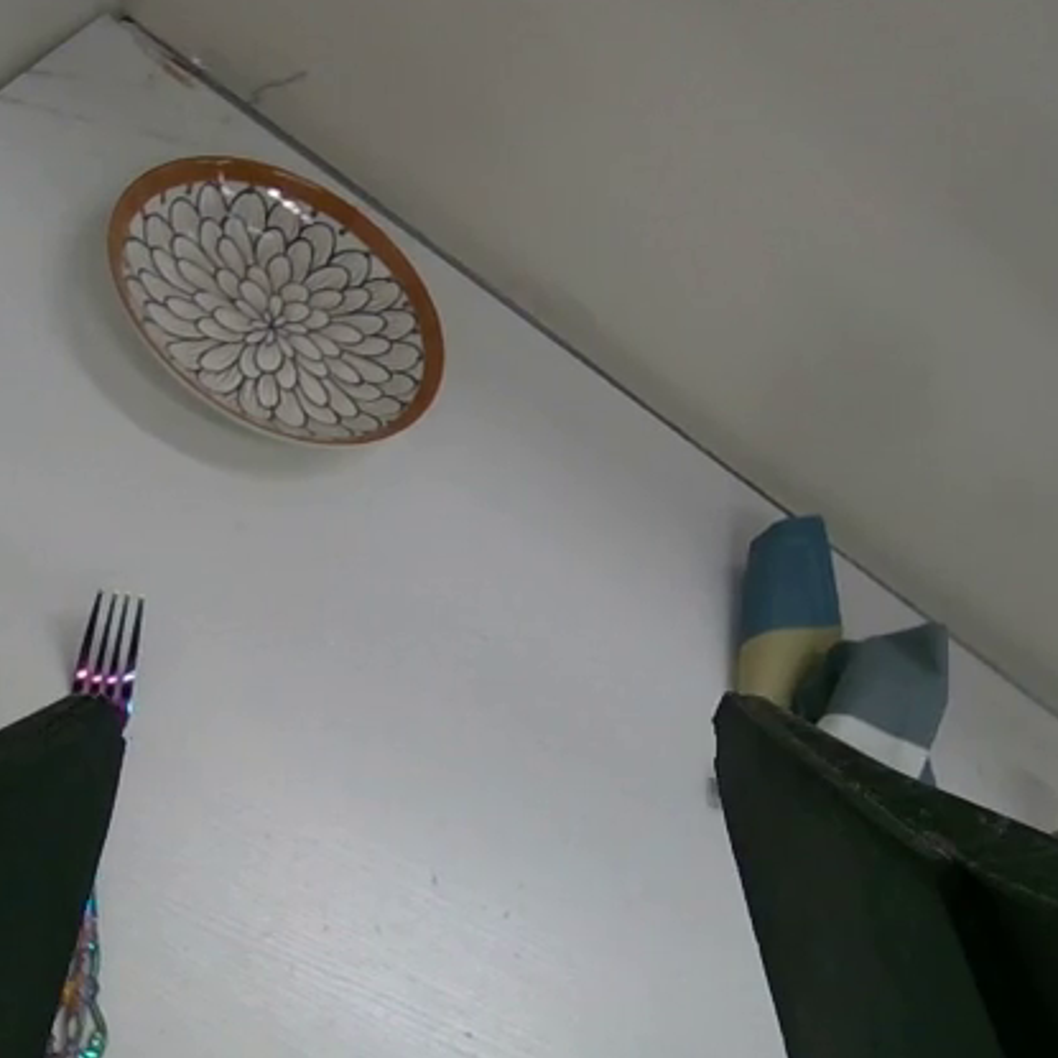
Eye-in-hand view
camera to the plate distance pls 59.9 centimetres
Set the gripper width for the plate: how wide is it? 20.1 centimetres
